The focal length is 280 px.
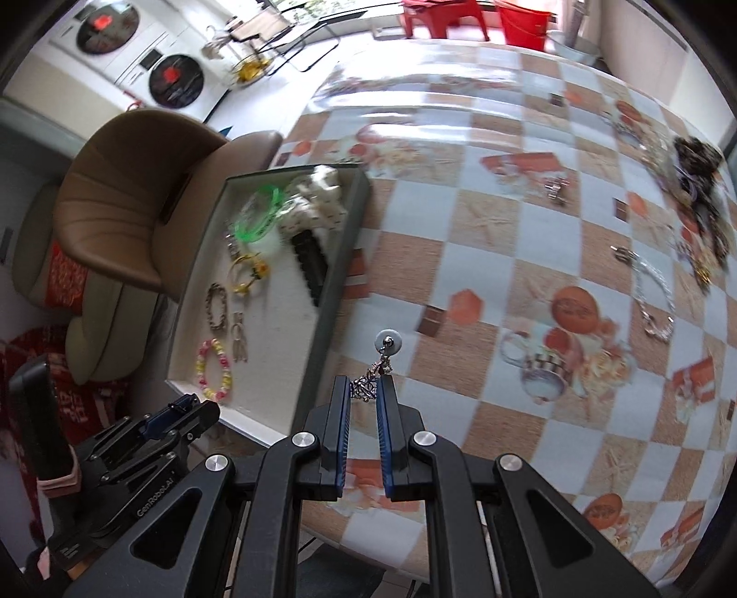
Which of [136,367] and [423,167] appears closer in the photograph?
[423,167]

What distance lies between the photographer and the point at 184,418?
0.546ft

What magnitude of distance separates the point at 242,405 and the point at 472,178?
0.348m

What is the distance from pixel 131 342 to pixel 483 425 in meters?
1.473

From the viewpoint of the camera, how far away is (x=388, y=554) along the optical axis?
0.198 meters

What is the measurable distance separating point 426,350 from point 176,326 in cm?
30.4

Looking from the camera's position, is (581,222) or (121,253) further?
(121,253)

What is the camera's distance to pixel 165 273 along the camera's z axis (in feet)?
1.987

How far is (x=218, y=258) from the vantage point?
0.342 metres

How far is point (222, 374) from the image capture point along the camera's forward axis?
11.97 inches

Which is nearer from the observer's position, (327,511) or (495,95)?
(327,511)

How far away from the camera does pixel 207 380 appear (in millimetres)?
312

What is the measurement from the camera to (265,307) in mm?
299

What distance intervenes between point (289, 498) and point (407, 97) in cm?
42.6

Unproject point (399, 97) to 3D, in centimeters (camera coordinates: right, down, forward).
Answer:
(5.3, -29.8, 30.3)

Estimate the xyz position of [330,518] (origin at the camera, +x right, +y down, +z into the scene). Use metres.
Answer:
(-0.031, 0.202, 0.227)

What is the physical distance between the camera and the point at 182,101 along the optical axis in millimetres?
1322
